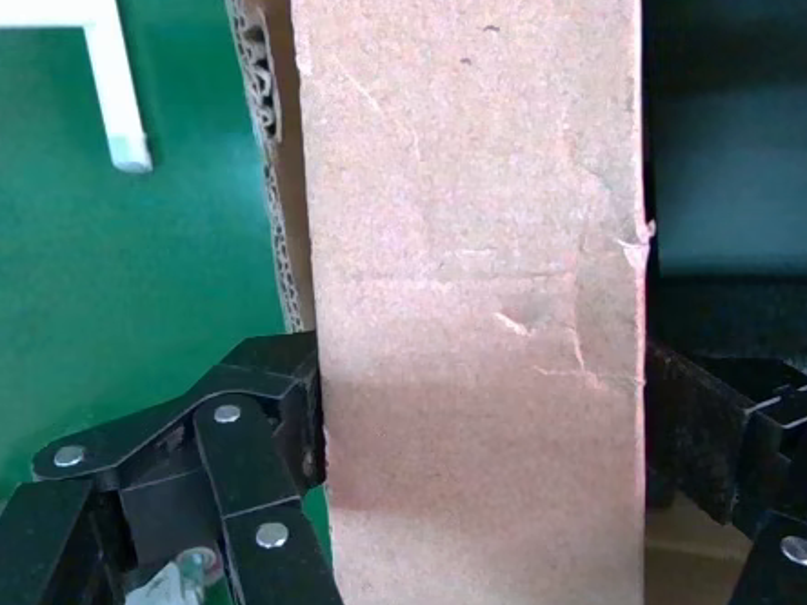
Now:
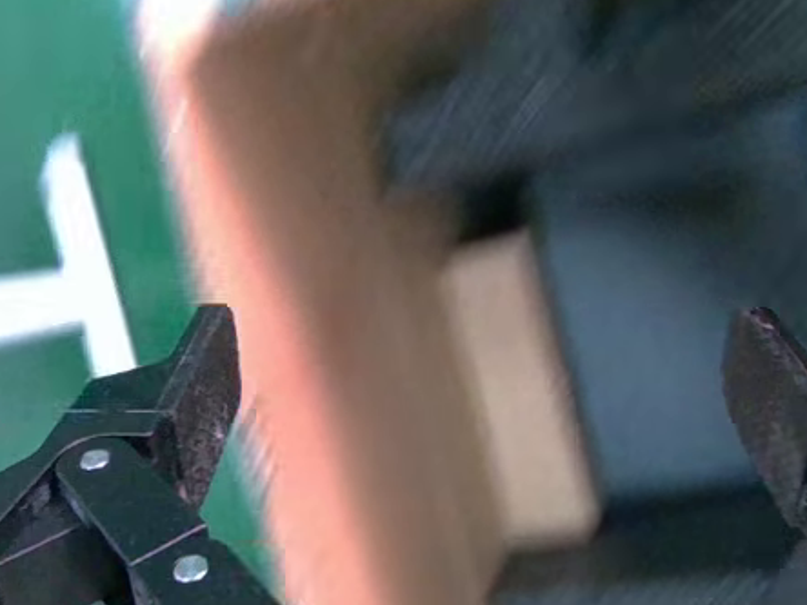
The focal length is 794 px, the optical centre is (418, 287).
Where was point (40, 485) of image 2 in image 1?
on the gripper
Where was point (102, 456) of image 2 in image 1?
on the gripper
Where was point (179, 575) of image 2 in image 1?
on the gripper
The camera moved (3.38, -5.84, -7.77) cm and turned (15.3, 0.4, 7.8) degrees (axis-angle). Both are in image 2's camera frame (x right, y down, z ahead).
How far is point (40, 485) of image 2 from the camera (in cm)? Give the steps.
Same point in image 1: it moves with the camera, so can't triangulate
Depth ≈ 10.8 cm
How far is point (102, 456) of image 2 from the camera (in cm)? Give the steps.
Same point in image 1: it moves with the camera, so can't triangulate
Depth ≈ 11.0 cm
